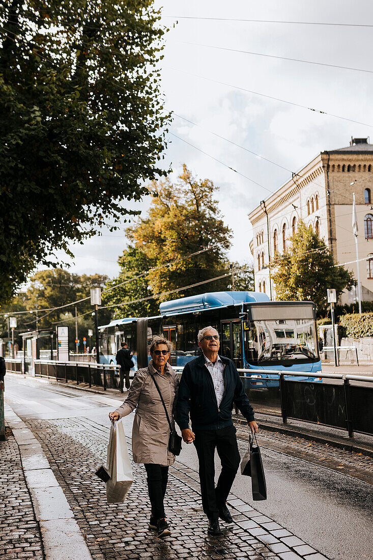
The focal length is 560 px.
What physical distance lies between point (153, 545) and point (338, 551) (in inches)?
57.5

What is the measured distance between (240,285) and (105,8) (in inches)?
2511

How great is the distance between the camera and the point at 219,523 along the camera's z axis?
5.05m

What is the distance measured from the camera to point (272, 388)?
11.2 metres

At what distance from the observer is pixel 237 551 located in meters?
4.37

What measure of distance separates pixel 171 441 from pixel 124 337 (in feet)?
78.3

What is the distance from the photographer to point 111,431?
5004 mm

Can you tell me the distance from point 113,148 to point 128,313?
42.8 metres

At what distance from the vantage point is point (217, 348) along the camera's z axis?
4.96 m

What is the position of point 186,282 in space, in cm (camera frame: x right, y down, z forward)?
(0, 20, 4112)

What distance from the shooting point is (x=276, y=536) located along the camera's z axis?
15.4 ft

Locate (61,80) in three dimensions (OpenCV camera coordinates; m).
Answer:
(-2.35, -3.76, 10.60)

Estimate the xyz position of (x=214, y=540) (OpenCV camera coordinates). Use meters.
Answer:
(0.24, 2.15, 4.65)

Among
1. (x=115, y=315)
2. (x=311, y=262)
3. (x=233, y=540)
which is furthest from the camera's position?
(x=115, y=315)

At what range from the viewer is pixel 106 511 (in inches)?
223

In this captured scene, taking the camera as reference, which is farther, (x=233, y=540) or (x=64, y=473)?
(x=64, y=473)

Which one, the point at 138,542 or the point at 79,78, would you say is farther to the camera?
the point at 79,78

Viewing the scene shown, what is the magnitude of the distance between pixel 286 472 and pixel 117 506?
2312 mm

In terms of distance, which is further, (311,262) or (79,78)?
(311,262)

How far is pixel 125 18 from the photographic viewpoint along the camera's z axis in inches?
467

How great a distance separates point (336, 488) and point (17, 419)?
29.7 feet

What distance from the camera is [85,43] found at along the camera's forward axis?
38.5 ft

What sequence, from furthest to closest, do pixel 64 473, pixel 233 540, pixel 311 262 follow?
pixel 311 262, pixel 64 473, pixel 233 540
